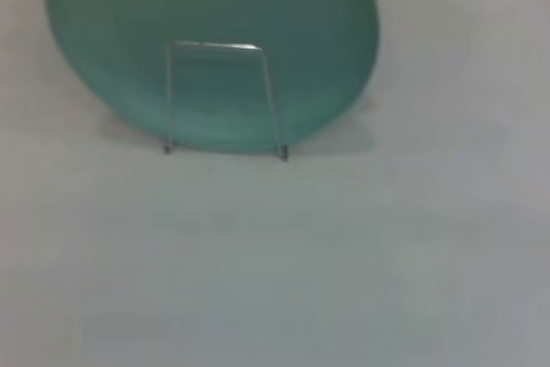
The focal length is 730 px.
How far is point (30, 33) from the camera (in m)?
0.591
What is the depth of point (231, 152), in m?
0.535
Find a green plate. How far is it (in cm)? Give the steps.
Pixel: (212, 7)
Edges: (63, 53), (377, 53)
Span in the image = 377 − 63 = 314 px
Real span ≈ 20.7 cm
Depth = focal length × real span / span in the image = 730 × 20.7 / 314 = 48.1 cm
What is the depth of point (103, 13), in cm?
48.7
